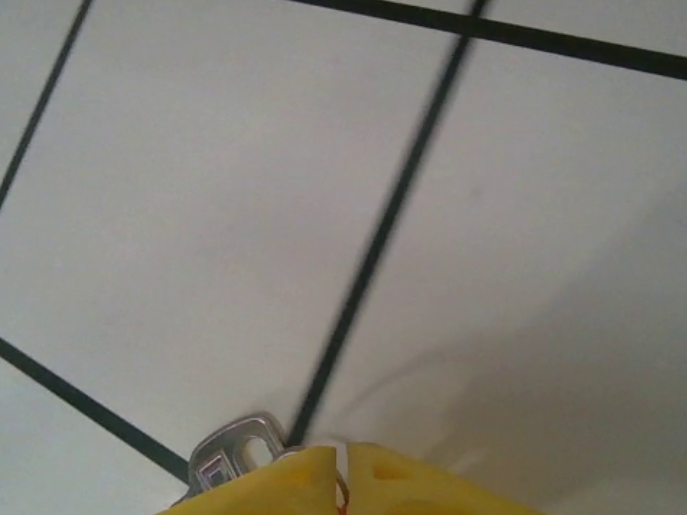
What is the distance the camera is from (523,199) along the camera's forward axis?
98 millimetres

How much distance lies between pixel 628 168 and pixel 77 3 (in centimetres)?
13.8

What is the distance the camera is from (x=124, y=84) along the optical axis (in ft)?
0.445

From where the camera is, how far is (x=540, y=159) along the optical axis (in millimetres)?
99

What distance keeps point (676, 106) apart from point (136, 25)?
118 mm

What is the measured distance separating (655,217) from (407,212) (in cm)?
4.0

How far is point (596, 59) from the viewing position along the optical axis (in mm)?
99

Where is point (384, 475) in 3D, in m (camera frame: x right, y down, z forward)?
(0.006, 0.031, 0.079)

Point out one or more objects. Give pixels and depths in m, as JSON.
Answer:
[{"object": "keys", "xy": [233, 452], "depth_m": 0.107}]

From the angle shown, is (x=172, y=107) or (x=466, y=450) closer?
(x=466, y=450)

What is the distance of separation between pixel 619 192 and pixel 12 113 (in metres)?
0.146

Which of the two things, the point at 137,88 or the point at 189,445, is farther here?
the point at 137,88

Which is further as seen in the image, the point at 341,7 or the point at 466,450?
the point at 341,7

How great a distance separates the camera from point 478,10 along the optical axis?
0.108m

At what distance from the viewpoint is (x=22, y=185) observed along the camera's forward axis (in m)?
0.141

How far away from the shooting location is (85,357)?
0.407 feet

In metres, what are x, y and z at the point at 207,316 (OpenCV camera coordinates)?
(-0.028, 0.012, 0.115)

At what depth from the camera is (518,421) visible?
0.300 ft
